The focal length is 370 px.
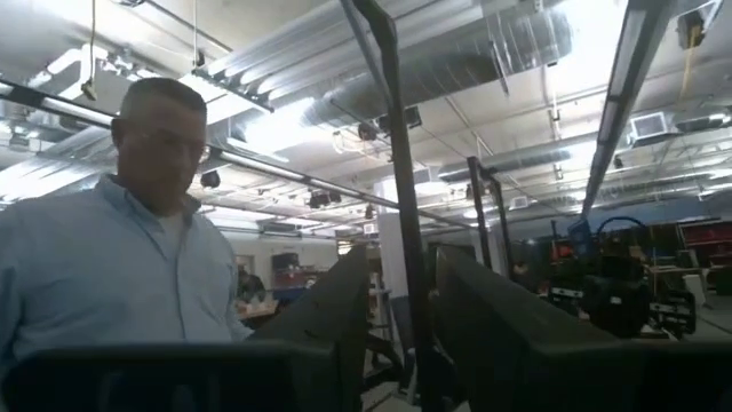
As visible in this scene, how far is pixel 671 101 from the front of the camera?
3.29 metres

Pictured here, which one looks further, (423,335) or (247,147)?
(247,147)

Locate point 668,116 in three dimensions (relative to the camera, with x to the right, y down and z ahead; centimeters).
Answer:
(286.6, -82.1, 346.1)

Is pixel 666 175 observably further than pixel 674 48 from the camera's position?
Yes

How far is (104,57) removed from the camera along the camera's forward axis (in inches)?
82.69

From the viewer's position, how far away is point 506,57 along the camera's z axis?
2.22 meters

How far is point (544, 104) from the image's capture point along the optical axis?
3335 millimetres

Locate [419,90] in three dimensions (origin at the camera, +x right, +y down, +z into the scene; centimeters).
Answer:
(36.7, -75.7, 249.9)

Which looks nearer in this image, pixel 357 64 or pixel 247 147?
pixel 357 64

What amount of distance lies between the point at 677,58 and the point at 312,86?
270.9 cm

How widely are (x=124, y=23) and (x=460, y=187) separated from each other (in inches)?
144.39

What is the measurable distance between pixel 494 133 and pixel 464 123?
1.377 feet

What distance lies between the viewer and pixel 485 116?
3.52 metres

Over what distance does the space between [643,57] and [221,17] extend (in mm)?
2319

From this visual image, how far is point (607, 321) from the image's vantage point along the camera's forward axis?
1.824 feet

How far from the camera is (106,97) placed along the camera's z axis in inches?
83.02

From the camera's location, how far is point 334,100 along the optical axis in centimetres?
261.2

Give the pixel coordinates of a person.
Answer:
[114, 263]
